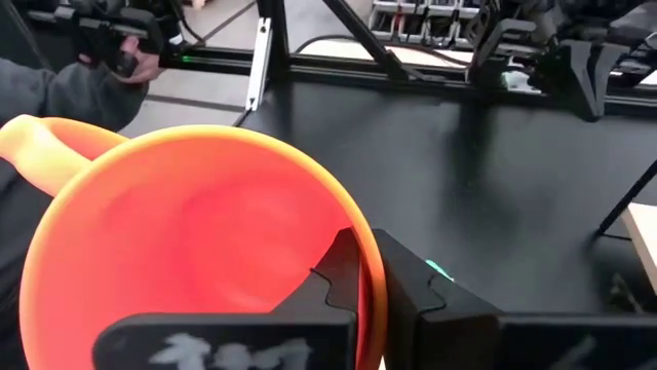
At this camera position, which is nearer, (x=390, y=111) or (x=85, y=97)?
(x=390, y=111)

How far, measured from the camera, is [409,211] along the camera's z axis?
1.255ft

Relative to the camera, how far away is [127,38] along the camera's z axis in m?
0.485

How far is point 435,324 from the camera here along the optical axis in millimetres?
52

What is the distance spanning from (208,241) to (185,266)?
13 mm

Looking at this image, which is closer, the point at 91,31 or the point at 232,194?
the point at 232,194

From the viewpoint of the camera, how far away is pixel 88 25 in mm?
457

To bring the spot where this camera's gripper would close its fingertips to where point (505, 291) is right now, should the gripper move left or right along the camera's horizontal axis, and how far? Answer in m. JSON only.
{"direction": "right", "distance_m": 0.155}

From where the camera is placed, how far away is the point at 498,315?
3.6cm

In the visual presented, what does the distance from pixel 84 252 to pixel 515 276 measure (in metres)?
0.345

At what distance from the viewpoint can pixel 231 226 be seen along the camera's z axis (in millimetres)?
135

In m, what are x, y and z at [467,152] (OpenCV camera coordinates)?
(0.188, -0.045, 0.452)

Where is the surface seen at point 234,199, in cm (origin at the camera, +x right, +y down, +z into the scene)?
(-3.7, 0.6, 12.9)

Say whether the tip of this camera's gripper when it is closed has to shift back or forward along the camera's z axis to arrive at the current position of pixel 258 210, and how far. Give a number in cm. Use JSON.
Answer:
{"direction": "forward", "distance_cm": 2.2}

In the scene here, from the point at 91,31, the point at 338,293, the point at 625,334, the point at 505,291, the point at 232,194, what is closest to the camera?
the point at 625,334

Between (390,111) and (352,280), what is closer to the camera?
(352,280)

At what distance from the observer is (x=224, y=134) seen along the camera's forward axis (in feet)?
0.287

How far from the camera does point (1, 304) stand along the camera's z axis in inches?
19.38

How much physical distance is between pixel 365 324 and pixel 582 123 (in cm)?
57.1

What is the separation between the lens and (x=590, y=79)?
12.71 inches

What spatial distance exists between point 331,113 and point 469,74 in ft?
0.803

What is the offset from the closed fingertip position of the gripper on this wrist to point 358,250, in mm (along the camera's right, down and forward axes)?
(-3, -1, -22)

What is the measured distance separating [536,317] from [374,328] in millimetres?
49

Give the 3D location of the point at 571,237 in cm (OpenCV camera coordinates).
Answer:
(25.8, 5.6, 35.2)

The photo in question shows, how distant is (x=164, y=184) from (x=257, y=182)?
0.103 feet

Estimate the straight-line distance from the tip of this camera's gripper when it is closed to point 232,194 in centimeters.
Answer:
5.4

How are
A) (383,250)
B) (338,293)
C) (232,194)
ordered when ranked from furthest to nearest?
(232,194) > (383,250) > (338,293)
